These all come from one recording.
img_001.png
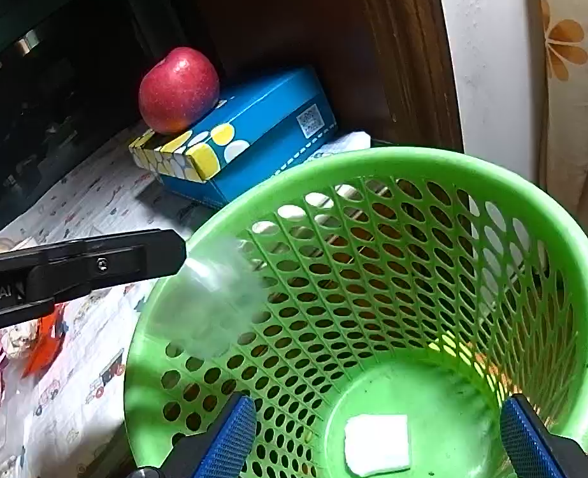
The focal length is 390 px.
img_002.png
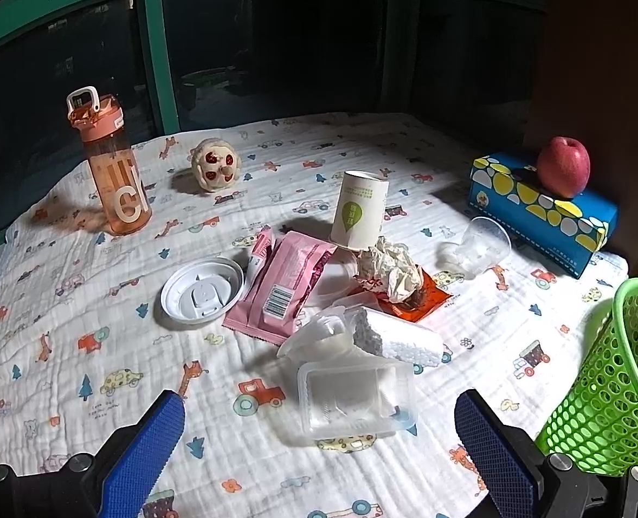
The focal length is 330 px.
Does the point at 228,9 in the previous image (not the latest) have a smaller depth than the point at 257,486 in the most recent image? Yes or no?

no

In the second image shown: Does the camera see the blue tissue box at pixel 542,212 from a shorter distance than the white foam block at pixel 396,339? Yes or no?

no

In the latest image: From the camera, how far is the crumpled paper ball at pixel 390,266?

31.1 cm

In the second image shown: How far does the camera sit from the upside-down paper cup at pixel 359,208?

36.9 cm

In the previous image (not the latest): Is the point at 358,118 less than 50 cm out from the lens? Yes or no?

yes

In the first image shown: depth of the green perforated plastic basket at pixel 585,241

15.6 cm

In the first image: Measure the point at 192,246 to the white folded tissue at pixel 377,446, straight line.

25.2 cm

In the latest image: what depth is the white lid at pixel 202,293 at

35.3 cm

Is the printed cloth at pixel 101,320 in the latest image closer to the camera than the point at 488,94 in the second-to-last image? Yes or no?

yes

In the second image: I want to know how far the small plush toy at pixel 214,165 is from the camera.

50.2 cm

